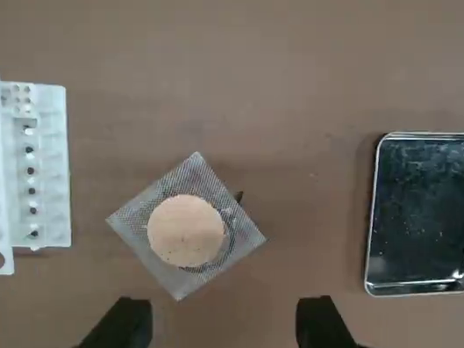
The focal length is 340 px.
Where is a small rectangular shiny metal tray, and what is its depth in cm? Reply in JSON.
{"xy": [435, 179], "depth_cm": 53.3}
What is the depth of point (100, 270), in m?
0.498
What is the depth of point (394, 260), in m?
0.554
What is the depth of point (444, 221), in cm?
55.1
